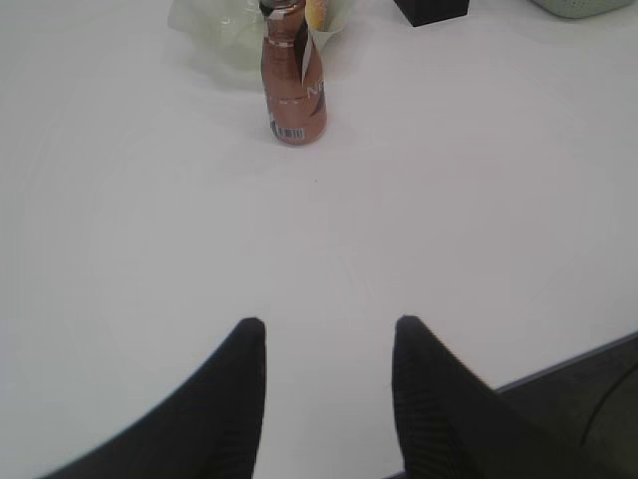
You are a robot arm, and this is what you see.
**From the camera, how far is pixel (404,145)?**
About 48.1 centimetres.

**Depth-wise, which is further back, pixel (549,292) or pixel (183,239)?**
Pixel (183,239) is the more distant one.

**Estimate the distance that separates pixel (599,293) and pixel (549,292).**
About 3.6 centimetres, straight-line.

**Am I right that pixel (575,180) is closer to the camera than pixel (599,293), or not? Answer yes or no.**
no

